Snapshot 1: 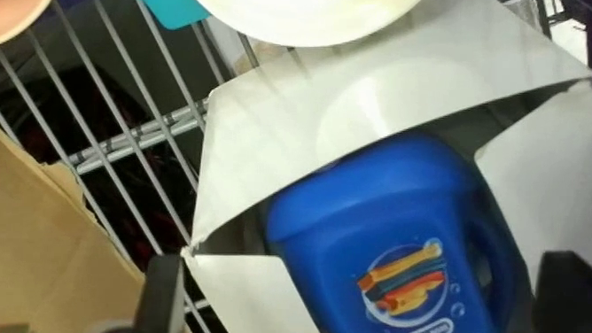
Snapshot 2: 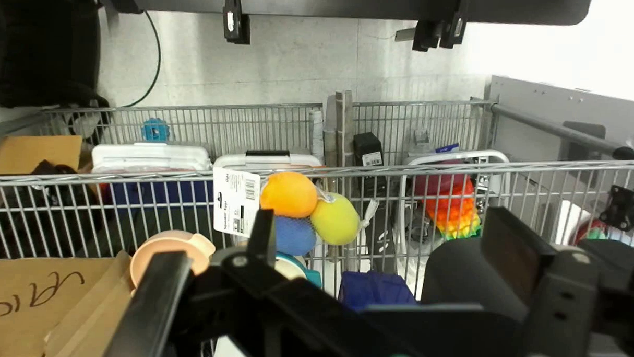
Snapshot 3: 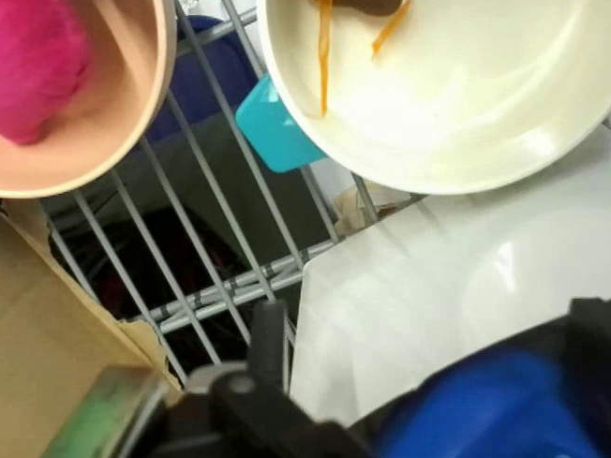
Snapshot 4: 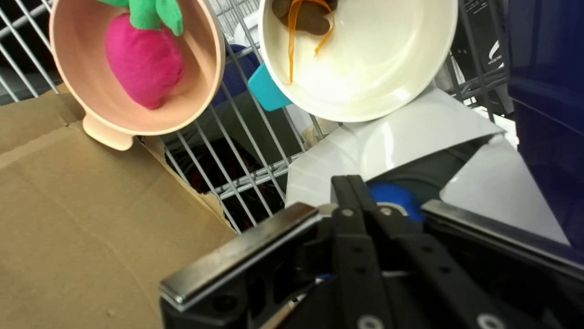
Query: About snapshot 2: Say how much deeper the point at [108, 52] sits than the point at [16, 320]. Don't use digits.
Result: six hundred eighty-eight millimetres
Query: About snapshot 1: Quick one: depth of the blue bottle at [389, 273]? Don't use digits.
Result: two hundred seventeen millimetres
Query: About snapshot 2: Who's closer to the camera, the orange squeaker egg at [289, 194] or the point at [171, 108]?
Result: the orange squeaker egg at [289, 194]
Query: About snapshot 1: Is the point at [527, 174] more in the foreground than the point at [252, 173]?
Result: yes
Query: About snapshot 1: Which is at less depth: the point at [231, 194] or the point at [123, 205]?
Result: the point at [231, 194]
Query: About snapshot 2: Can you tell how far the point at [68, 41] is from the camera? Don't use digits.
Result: nine hundred forty millimetres
